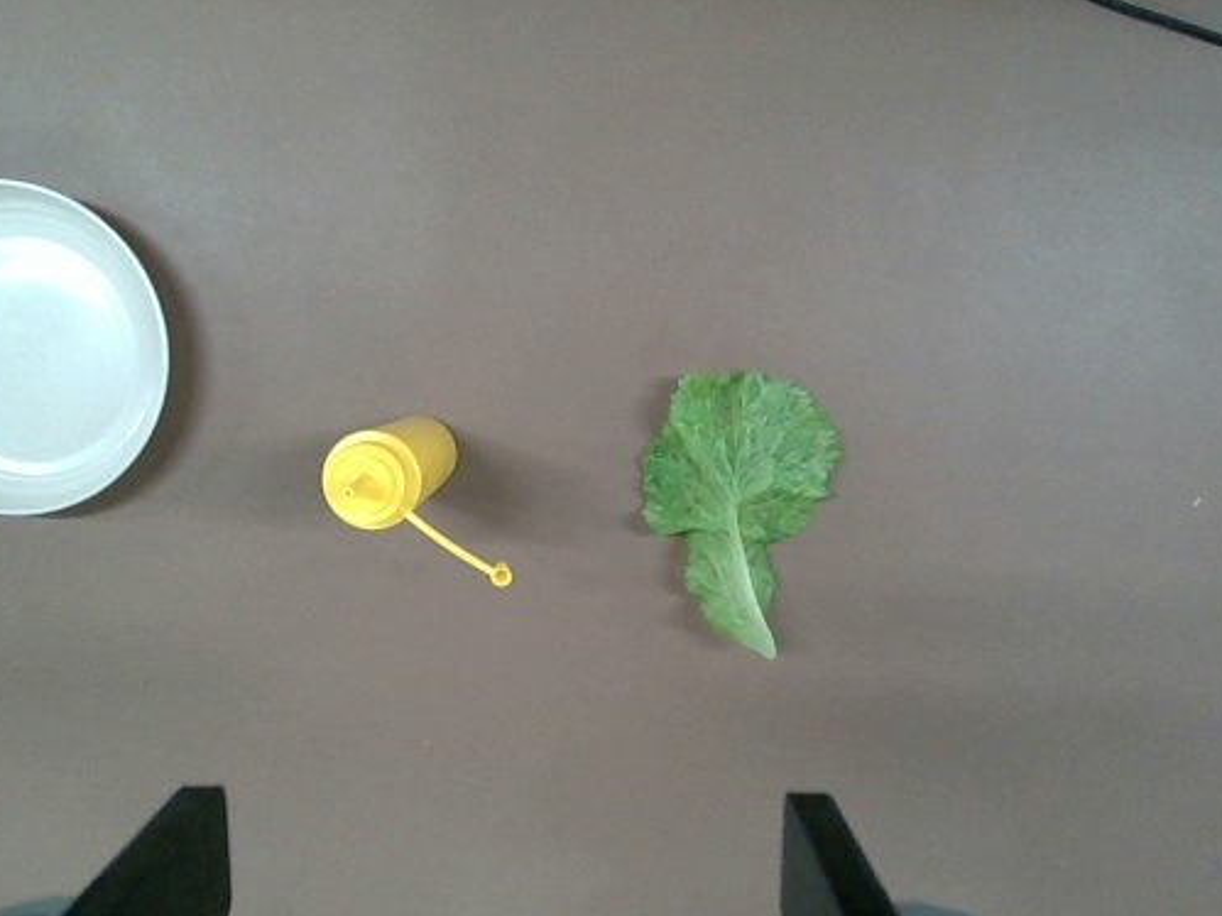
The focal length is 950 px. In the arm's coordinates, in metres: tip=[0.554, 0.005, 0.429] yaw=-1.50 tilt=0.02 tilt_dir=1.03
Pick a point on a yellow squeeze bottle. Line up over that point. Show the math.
Yellow squeeze bottle: pixel (388, 473)
Where the gripper would land: (567, 494)
Offset right in the picture: about -0.079 m
Offset up in the picture: about 0.031 m
Picture right, in the arm's axes = (cos(yaw), sin(yaw)) = (cos(-1.50), sin(-1.50)) = (0.071, -0.997)
Picture up, in the arm's axes = (-sin(yaw), cos(yaw)) = (0.997, 0.071)
Move = offset right * picture right + offset up * picture up = -0.079 * (0.071, -0.997) + 0.031 * (0.997, 0.071) = (0.025, 0.081) m
New position = tip + move = (0.554, 0.005) + (0.025, 0.081) = (0.579, 0.086) m
Length of the move = sqrt(0.025^2 + 0.081^2) = 0.085 m
Lined up before the move (within 0.02 m)? 0.085 >= 0.02, so no
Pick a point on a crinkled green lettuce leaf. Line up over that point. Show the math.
Crinkled green lettuce leaf: pixel (738, 466)
Where the gripper would land: (567, 494)
Offset right in the picture: about 0.104 m
Offset up in the picture: about 0.018 m
Picture right, in the arm's axes = (cos(yaw), sin(yaw)) = (cos(-1.50), sin(-1.50)) = (0.071, -0.997)
Picture up, in the arm's axes = (-sin(yaw), cos(yaw)) = (0.997, 0.071)
Move = offset right * picture right + offset up * picture up = 0.104 * (0.071, -0.997) + 0.018 * (0.997, 0.071) = (0.025, -0.102) m
New position = tip + move = (0.554, 0.005) + (0.025, -0.102) = (0.579, -0.097) m
Length of the move = sqrt(0.025^2 + (-0.102)^2) = 0.105 m
Lined up before the move (within 0.02 m)? 0.105 >= 0.02, so no
